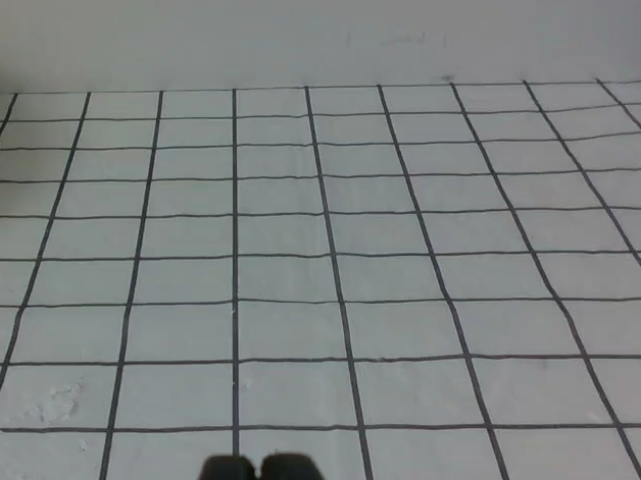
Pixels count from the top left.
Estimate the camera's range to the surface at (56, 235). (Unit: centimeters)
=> 45.5 centimeters.
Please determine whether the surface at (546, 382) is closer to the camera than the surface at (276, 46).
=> Yes.
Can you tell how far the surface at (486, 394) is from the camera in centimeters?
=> 35.7 centimeters.
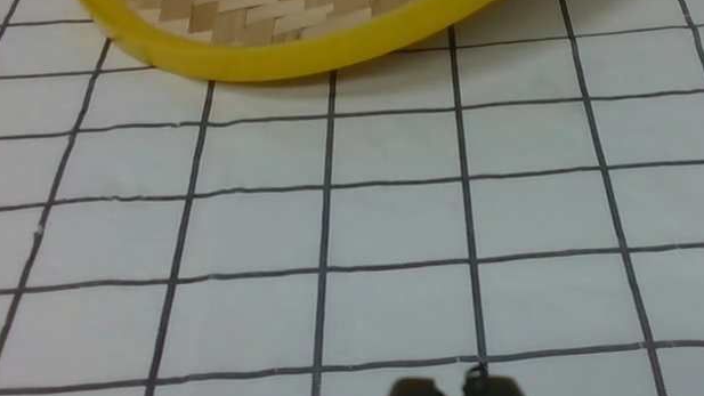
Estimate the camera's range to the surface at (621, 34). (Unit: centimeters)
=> 40.8 centimeters.
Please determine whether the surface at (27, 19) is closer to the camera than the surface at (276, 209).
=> No.
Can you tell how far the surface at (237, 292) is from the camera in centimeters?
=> 31.9 centimeters.
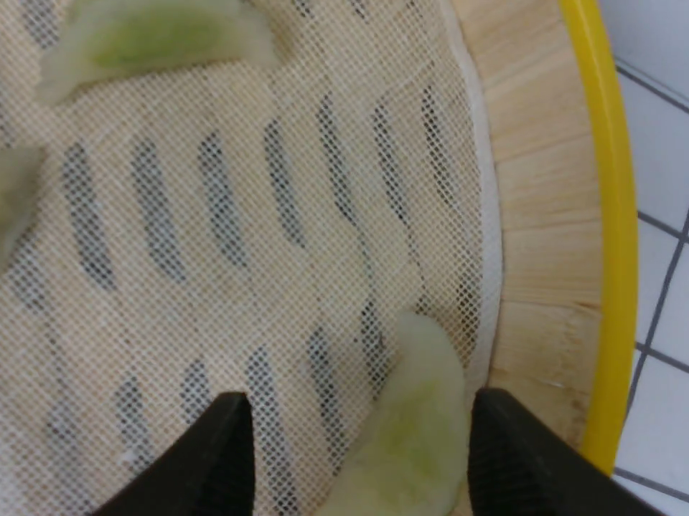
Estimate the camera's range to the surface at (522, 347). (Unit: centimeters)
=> 15.2 centimeters.
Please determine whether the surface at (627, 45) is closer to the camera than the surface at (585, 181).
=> No.
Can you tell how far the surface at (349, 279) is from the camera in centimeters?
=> 15.4 centimeters.
